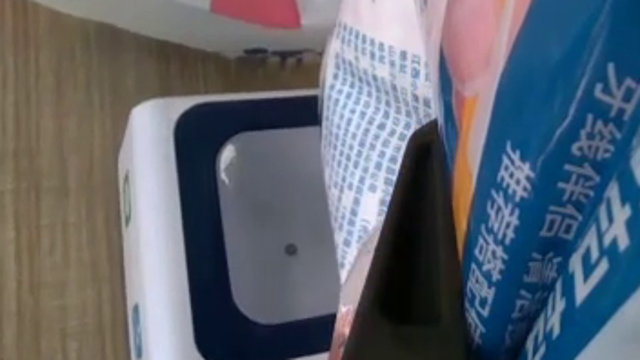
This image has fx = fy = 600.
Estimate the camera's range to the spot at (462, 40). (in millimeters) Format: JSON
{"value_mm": 87}
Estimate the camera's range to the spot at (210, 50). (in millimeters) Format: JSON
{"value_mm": 244}
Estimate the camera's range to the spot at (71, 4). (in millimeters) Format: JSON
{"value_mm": 222}
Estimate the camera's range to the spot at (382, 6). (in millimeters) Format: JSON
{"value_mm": 129}
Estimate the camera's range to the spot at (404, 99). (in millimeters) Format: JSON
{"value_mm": 126}
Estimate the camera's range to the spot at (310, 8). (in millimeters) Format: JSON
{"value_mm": 211}
